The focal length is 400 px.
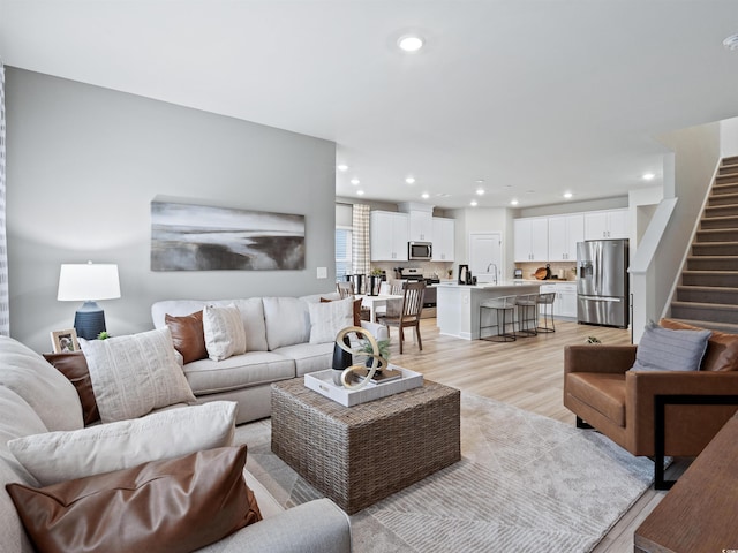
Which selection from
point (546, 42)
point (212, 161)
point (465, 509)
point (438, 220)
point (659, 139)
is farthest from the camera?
point (438, 220)

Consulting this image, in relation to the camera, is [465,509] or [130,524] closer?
[130,524]

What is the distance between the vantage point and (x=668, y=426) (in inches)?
85.4

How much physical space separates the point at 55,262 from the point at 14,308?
417 mm

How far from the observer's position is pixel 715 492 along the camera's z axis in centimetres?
94

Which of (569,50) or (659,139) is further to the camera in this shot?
(659,139)

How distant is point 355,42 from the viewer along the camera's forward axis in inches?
100

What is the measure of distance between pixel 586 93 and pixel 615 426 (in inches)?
103

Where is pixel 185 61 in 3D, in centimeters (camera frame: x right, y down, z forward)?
(-129, -151, 281)

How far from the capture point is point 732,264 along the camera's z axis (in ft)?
15.9

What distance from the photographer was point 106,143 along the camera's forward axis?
3279mm

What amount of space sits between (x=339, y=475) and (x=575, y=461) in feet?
4.94

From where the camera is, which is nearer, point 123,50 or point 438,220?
point 123,50

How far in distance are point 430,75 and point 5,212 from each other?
10.6 feet

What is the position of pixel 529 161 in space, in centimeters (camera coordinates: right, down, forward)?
(220, -157, 548)

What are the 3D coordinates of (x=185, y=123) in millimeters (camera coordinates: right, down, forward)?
(-1671, -1388, 3646)

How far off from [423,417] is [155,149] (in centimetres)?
315

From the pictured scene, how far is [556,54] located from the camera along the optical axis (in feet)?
8.89

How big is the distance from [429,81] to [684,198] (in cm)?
411

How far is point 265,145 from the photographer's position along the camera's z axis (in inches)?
163

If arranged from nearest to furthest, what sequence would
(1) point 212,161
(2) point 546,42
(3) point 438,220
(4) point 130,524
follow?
(4) point 130,524, (2) point 546,42, (1) point 212,161, (3) point 438,220

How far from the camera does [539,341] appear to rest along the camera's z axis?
632 centimetres

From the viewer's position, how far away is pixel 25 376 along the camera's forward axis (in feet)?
4.83
